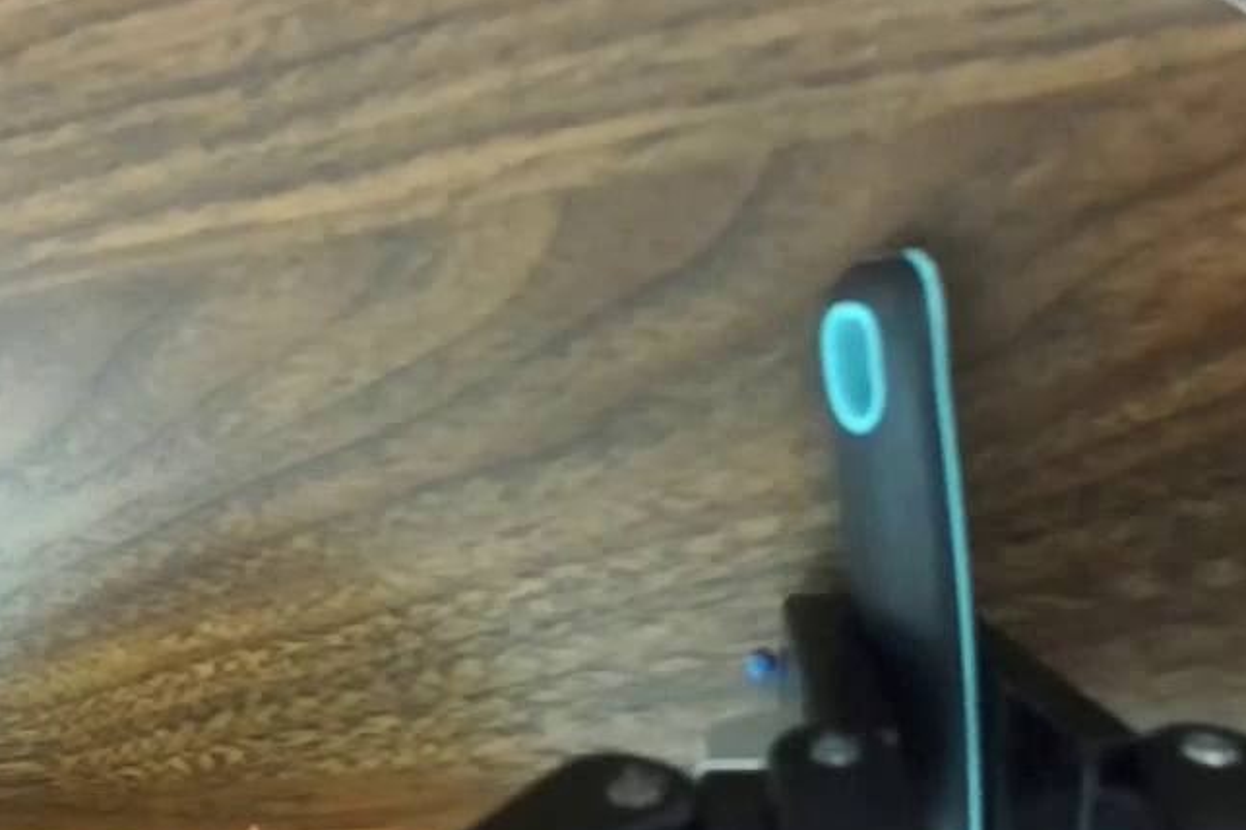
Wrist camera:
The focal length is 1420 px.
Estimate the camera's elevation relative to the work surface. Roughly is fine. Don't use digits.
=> Six inches.
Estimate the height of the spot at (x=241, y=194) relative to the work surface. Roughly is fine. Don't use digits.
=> Zero inches.
